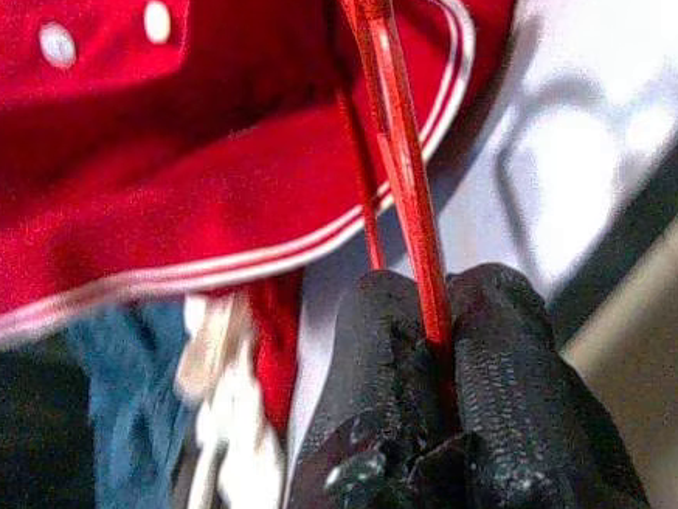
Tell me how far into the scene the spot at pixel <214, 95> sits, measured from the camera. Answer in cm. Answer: 22.1 centimeters, roughly.
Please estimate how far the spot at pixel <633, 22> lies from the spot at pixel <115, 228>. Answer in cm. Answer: Roughly 17.2 centimeters in a straight line.
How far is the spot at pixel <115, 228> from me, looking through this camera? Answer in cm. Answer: Somewhere near 22.2 centimeters.
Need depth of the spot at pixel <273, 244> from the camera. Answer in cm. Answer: Roughly 21.4 centimeters from the viewpoint.
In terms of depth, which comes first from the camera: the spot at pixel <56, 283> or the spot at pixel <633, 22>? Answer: The spot at pixel <633, 22> is nearer the lens.
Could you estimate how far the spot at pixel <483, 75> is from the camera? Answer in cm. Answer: The camera is 18.7 centimeters from the spot at pixel <483, 75>.
